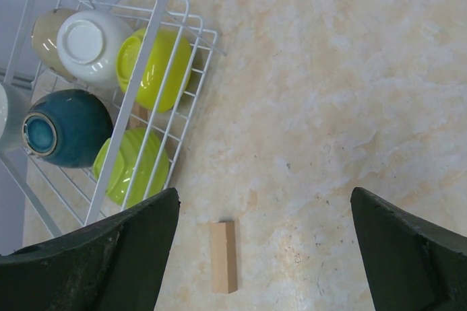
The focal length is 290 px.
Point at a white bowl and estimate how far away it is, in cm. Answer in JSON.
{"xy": [94, 32], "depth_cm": 38.9}
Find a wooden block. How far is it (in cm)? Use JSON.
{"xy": [223, 246], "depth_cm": 32.0}
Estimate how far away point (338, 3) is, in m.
0.296
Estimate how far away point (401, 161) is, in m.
0.244
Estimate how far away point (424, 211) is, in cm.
23.1
